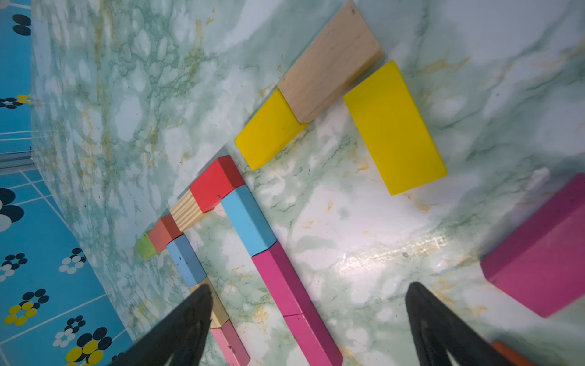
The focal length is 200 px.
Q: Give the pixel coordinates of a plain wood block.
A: x=329, y=63
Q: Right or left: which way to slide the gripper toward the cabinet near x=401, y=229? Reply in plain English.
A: I can't answer that: there isn't a cabinet in the photo.
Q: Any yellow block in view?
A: yes
